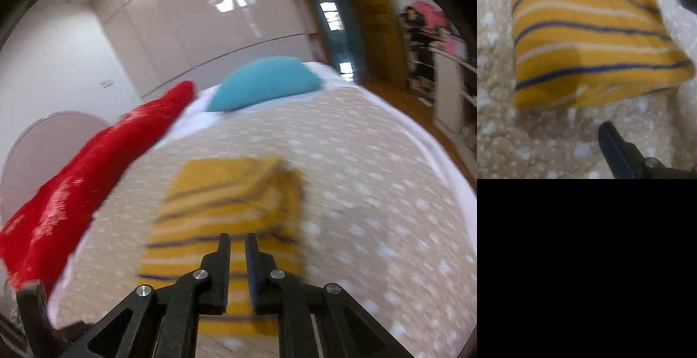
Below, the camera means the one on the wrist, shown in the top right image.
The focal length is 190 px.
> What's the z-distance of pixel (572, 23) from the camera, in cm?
It's roughly 15.1 cm from the lens.
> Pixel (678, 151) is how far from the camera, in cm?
Depth: 22.7 cm.
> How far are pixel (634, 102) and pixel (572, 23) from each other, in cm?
It's about 11.8 cm.
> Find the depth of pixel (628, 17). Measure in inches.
Looks like 7.6 in.
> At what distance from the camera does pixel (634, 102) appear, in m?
Pixel (634, 102) sits about 0.219 m away.
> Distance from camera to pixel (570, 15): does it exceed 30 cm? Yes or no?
no
